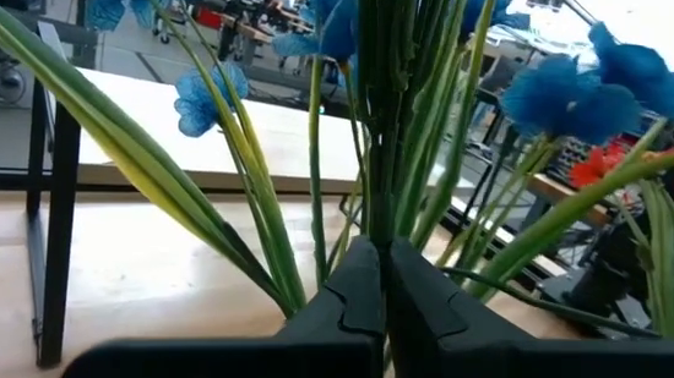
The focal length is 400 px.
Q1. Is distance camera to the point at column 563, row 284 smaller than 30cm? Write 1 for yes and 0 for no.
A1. 0

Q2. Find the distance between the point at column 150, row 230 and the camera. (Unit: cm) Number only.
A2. 42.3

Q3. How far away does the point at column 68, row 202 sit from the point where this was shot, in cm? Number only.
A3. 21.3

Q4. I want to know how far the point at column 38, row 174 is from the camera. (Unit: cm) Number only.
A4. 38.1

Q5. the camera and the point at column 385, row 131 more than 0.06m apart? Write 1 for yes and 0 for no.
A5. 1

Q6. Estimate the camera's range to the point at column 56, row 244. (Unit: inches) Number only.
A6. 8.8

